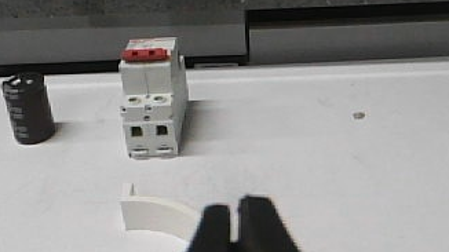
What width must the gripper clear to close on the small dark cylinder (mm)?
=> 28
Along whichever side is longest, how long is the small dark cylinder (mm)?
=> 52
